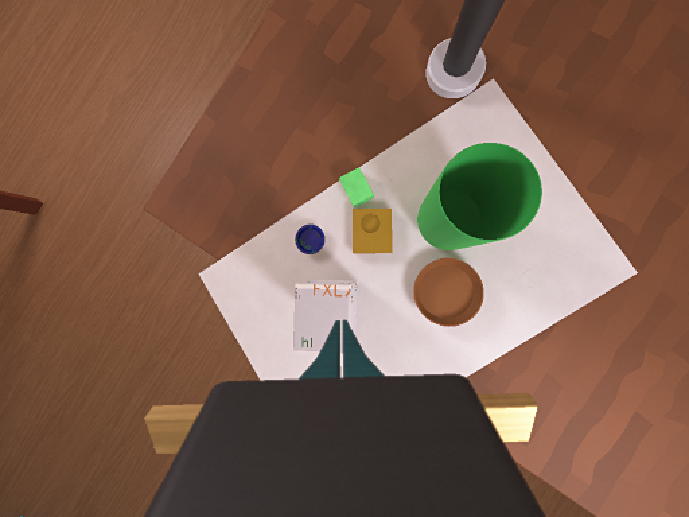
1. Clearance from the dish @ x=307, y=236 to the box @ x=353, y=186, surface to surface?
6 centimetres
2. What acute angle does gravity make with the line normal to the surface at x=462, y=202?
1 deg
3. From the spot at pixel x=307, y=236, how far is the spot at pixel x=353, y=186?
11 centimetres
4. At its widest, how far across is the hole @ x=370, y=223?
3 centimetres
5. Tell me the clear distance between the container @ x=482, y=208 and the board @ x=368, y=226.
4 centimetres
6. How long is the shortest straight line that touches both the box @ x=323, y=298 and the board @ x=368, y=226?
4 centimetres
